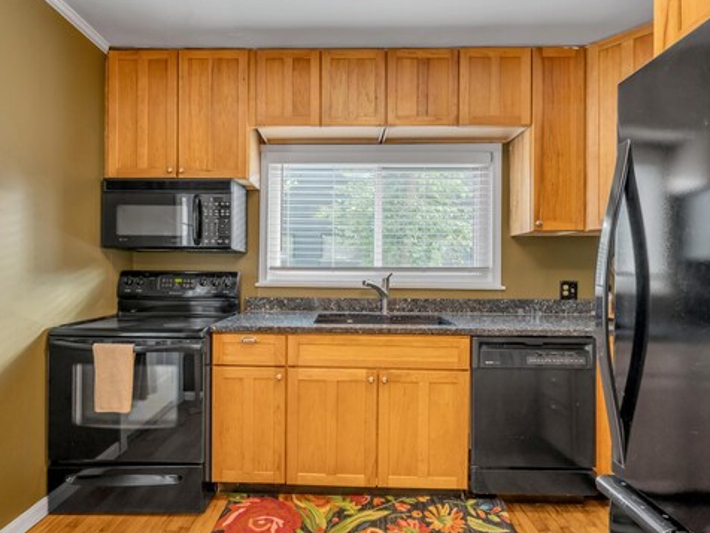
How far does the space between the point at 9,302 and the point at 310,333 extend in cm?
132

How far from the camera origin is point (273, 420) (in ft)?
7.64

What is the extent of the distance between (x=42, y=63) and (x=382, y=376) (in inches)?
86.4

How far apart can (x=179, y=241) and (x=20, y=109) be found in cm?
95

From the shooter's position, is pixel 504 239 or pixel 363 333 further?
pixel 504 239

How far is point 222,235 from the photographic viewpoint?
2.66 metres

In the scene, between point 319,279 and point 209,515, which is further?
point 319,279

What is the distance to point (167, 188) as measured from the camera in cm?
264

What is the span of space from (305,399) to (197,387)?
524 mm

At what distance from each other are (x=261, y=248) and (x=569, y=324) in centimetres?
185

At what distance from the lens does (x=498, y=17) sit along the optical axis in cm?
241

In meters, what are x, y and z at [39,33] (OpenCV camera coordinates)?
(-1.46, -1.08, 2.15)

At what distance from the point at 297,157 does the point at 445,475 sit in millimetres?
2031

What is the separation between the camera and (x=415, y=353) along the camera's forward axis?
234cm

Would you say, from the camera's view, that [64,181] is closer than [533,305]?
Yes

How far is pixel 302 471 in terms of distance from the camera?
2.33 metres

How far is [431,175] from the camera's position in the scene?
3.05m

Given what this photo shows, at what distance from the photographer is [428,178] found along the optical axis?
10.00ft

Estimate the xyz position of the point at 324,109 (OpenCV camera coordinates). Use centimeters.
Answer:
(-17, -88, 265)

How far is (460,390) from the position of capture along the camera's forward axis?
7.63 feet

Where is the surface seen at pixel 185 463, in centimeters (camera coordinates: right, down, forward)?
(-81, 94, 222)
